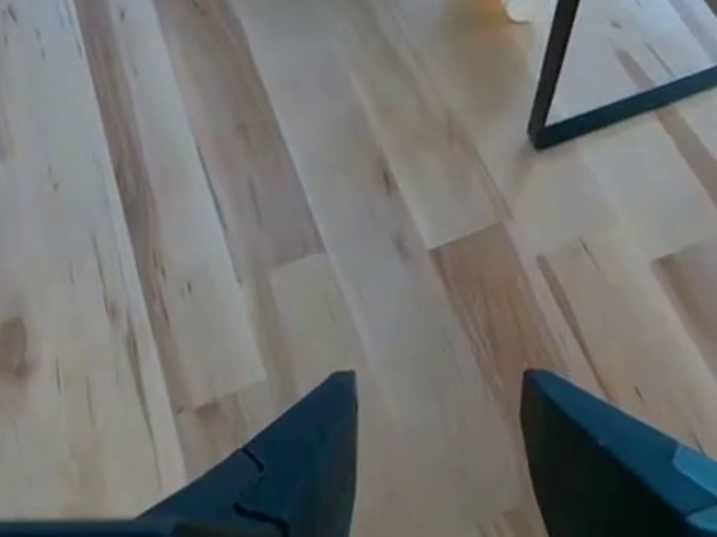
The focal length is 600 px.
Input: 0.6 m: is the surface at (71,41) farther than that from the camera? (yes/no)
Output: No.
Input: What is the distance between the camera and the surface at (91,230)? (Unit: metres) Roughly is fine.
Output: Estimated at 0.31 m.
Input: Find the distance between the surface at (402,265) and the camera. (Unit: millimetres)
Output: Close to 283 mm.
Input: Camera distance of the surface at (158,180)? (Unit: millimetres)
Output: Looks like 316 mm.
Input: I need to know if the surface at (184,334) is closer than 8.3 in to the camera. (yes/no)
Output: No.
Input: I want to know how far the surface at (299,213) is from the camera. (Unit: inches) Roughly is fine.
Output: About 12 in.
